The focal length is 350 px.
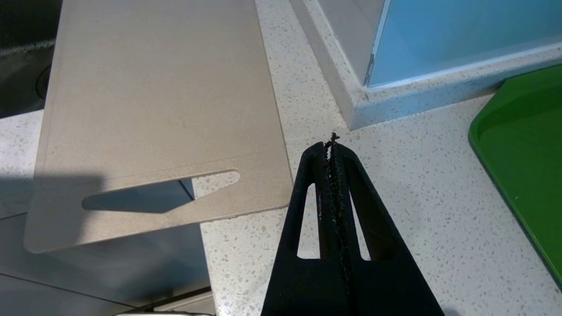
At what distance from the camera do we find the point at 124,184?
356mm

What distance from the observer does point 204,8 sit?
1.558 feet

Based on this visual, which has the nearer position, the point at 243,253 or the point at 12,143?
the point at 243,253

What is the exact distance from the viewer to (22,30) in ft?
2.425

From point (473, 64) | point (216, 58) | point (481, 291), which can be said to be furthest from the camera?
point (216, 58)

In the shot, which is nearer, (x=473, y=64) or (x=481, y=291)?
(x=481, y=291)

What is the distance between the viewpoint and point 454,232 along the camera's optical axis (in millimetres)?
306

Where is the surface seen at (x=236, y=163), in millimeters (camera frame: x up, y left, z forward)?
(-6, 46, 356)

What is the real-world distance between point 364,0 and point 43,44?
78.3 cm

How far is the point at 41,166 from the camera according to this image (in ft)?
1.235

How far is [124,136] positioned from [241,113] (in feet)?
0.429

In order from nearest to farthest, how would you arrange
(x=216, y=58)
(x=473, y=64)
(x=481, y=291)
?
1. (x=481, y=291)
2. (x=473, y=64)
3. (x=216, y=58)

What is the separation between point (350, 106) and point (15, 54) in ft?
2.681

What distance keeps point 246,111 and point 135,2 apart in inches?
10.14

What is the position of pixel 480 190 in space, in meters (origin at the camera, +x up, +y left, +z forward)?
(-0.031, -0.195, 0.326)

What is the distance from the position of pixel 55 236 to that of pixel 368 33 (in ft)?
1.098

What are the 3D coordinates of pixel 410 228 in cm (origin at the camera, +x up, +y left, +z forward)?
(-6.5, -11.9, 31.0)

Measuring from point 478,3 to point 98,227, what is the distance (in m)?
0.385

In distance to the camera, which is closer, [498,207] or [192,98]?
[498,207]

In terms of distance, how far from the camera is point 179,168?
0.359 m

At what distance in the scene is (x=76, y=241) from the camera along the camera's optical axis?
1.037ft

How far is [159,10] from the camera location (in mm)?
480

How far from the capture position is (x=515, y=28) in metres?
0.315
